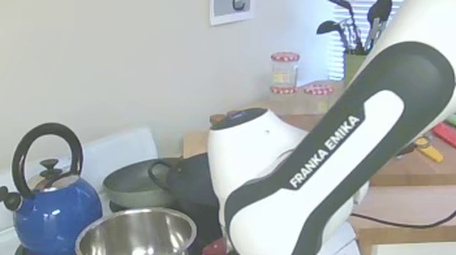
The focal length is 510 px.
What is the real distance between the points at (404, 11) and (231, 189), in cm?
26.2
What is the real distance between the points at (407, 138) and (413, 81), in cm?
4.3
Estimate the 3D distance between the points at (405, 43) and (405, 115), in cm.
5.2
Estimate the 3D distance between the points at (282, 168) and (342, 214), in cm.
9.7
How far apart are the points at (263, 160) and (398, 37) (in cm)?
21.5
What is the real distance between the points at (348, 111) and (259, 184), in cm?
10.6
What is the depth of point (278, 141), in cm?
55.1
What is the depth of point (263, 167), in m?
0.57
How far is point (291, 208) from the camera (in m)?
0.45
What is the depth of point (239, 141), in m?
0.56
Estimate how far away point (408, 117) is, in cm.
37.3
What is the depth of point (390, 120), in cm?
38.1
